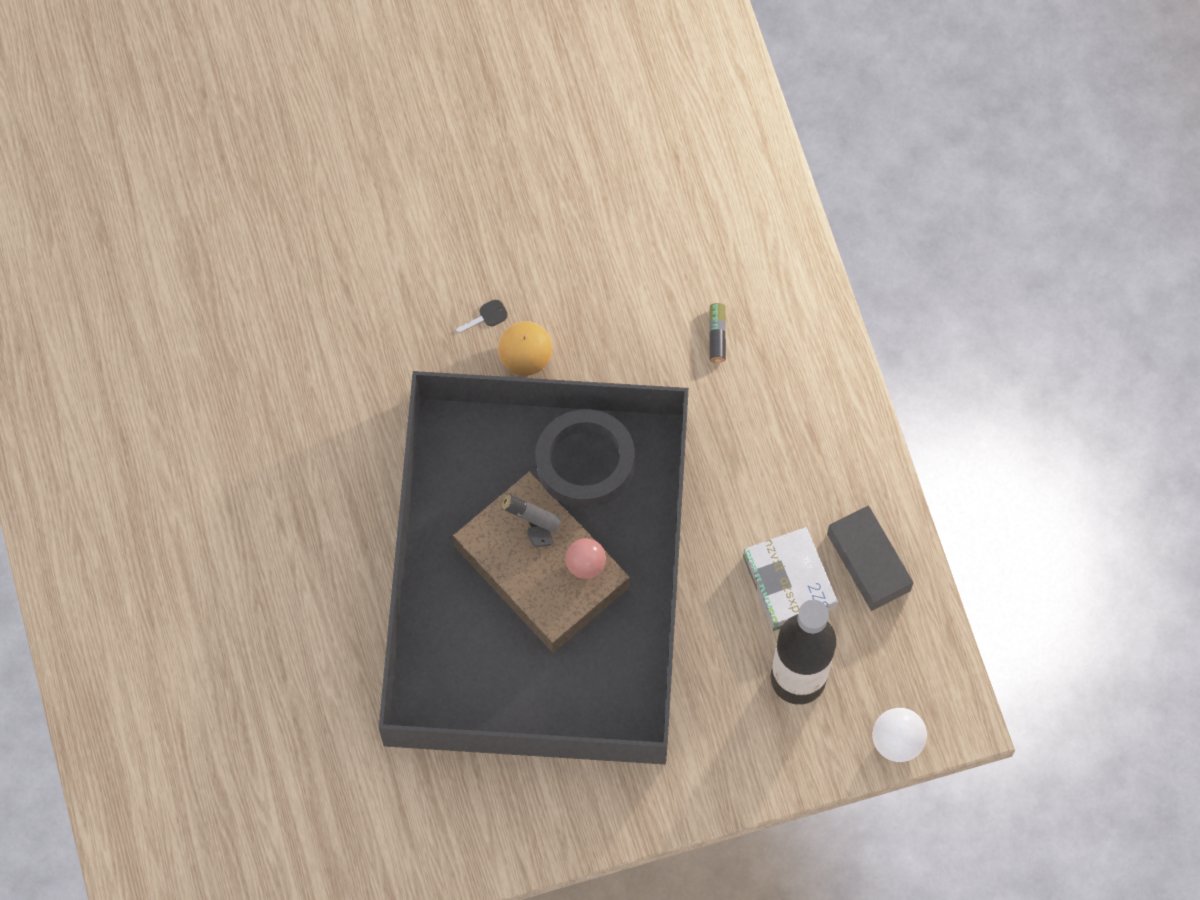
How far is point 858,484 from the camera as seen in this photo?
3.135m

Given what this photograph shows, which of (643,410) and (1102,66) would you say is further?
(1102,66)

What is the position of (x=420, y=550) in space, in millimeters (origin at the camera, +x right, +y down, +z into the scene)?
(-195, 109, 3106)

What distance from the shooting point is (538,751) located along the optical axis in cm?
300.9

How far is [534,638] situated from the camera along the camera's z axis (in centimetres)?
307.1

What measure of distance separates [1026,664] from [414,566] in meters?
1.153

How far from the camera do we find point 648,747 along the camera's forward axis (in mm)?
2963

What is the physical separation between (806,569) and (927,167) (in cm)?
126.8

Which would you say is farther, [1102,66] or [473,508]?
[1102,66]

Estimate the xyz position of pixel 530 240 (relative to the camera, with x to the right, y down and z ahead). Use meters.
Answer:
(-0.079, -0.237, 3.238)

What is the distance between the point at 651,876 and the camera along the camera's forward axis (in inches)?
150.50

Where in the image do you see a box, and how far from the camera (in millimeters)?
[788,575], 3069 millimeters

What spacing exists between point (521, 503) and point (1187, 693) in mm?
1278

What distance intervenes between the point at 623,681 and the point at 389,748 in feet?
0.849

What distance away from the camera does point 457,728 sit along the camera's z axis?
3036 millimetres

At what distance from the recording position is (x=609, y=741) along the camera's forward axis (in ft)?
9.702

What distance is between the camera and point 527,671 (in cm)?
305.8
